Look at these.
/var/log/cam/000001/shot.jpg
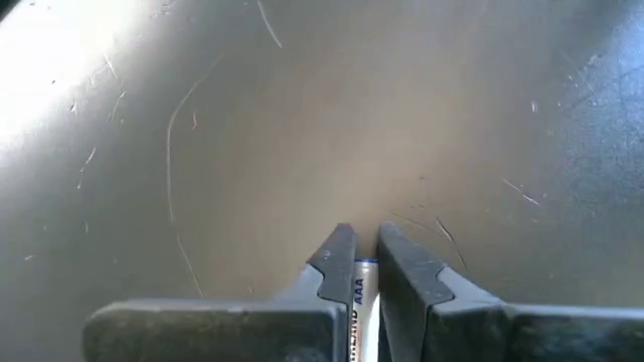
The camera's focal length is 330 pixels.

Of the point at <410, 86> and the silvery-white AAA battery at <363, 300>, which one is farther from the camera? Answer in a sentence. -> Of the silvery-white AAA battery at <363, 300> and the point at <410, 86>, the more distant from the viewpoint is the point at <410, 86>.
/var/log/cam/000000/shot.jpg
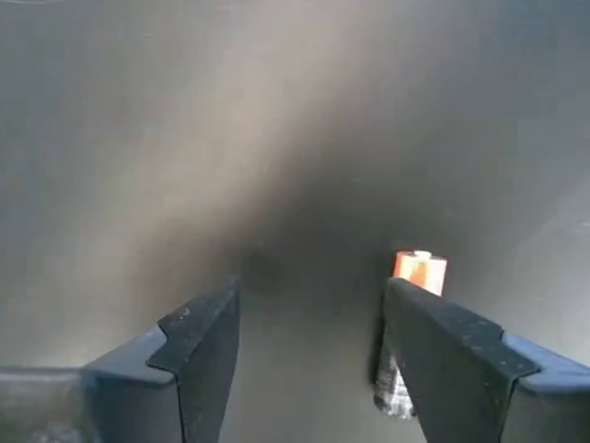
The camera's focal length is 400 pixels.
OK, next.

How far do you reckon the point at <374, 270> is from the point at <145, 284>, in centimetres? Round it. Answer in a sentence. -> The distance of the point at <374, 270> from the point at <145, 284> is about 8 cm.
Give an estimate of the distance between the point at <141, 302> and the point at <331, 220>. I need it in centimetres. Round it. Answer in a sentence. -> The 3D distance between the point at <141, 302> and the point at <331, 220> comes to 7 cm.
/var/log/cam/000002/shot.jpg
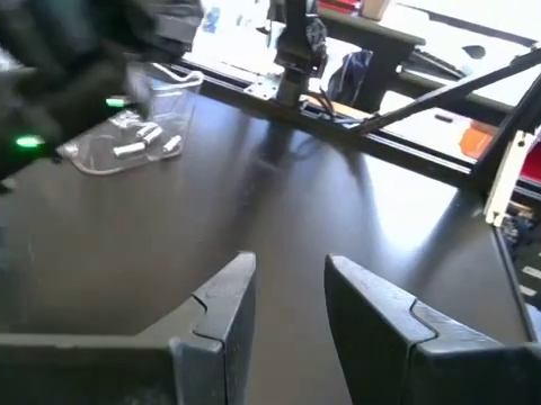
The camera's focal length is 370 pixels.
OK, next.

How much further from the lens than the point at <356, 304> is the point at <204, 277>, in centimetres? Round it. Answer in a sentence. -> The additional distance from the camera to the point at <204, 277>, beyond the point at <356, 304>, is 27 cm.
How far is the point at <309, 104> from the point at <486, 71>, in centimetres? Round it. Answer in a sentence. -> The distance from the point at <309, 104> to the point at <486, 71> is 28 cm.
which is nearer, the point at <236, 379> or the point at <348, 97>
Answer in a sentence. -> Weighing the point at <236, 379> against the point at <348, 97> for camera distance, the nearer is the point at <236, 379>.
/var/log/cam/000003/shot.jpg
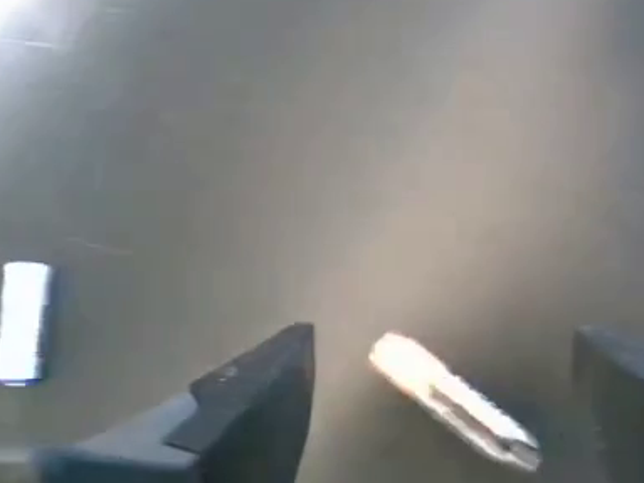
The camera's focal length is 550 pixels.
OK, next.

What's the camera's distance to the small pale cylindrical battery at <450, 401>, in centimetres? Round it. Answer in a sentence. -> The depth at the small pale cylindrical battery at <450, 401> is 16 cm.
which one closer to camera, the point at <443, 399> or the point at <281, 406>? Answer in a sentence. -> Of the point at <443, 399> and the point at <281, 406>, the camera is closer to the point at <281, 406>.
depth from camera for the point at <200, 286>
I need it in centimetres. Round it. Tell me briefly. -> The depth of the point at <200, 286> is 20 cm.
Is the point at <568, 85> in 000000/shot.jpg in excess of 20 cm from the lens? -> No.
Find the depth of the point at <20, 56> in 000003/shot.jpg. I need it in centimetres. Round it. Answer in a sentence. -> Relative to the camera, the point at <20, 56> in 000003/shot.jpg sits at a depth of 25 cm.
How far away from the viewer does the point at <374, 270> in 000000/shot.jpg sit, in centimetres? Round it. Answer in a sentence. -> The point at <374, 270> in 000000/shot.jpg is at a depth of 13 cm.
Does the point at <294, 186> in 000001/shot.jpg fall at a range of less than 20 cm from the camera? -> Yes.
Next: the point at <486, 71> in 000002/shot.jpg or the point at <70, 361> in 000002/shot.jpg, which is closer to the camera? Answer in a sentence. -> Checking the point at <486, 71> in 000002/shot.jpg against the point at <70, 361> in 000002/shot.jpg, the one with less depth is the point at <70, 361> in 000002/shot.jpg.
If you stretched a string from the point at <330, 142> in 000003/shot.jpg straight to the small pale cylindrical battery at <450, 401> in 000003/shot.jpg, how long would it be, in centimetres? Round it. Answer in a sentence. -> The distance of the point at <330, 142> in 000003/shot.jpg from the small pale cylindrical battery at <450, 401> in 000003/shot.jpg is about 10 cm.
